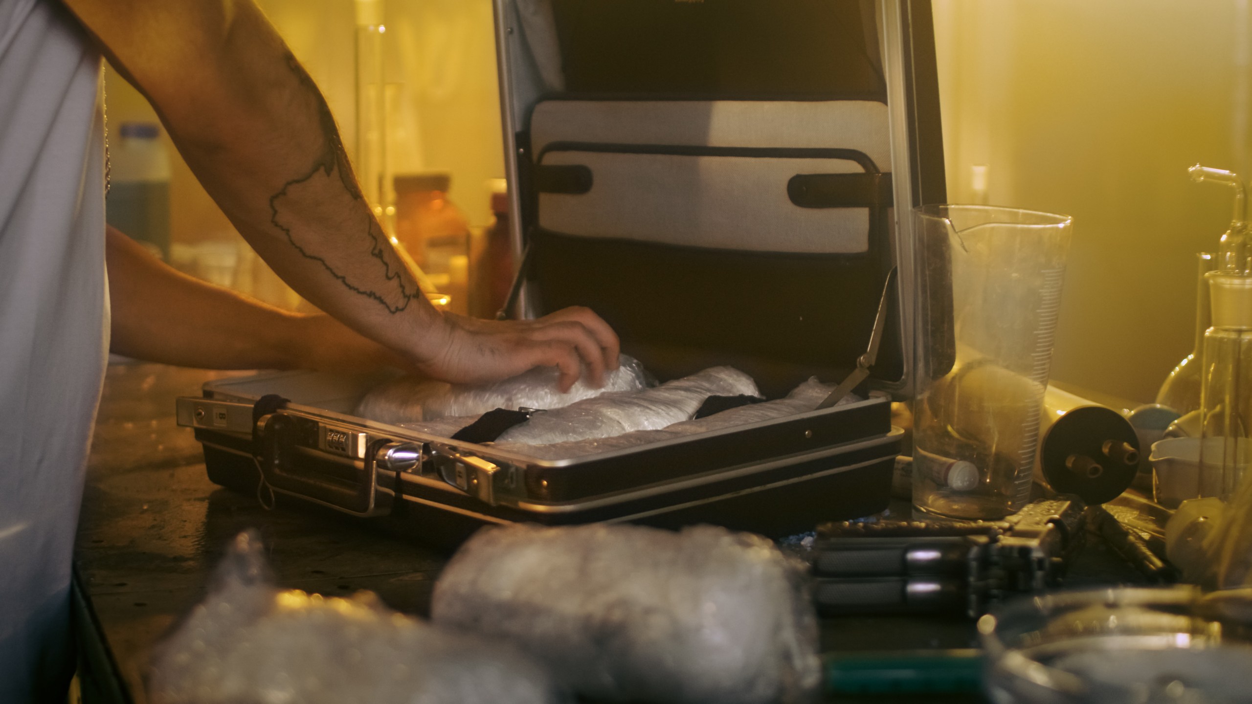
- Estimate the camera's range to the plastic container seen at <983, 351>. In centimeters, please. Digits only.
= 103.0
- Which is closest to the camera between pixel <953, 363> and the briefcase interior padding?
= pixel <953, 363>
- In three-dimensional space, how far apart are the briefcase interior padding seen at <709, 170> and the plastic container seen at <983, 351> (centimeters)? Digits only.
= 30.7
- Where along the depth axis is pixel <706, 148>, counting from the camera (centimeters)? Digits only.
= 124.4
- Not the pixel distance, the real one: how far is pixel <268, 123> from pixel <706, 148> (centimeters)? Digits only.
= 37.7
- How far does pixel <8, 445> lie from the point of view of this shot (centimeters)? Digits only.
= 98.5
